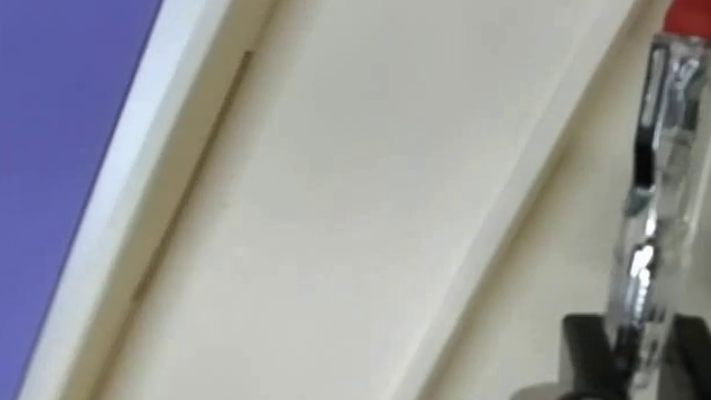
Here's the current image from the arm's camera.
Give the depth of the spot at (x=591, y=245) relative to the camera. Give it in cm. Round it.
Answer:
It's 24 cm away.
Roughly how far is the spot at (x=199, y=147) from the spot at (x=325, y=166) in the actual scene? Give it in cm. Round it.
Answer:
About 4 cm, straight-line.
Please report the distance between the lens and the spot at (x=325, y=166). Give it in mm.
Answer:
250 mm or so.
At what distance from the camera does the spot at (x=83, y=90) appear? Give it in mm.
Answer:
Around 267 mm.
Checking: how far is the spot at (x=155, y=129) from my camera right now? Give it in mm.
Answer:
That's 250 mm.
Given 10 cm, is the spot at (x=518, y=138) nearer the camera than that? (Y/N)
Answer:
N
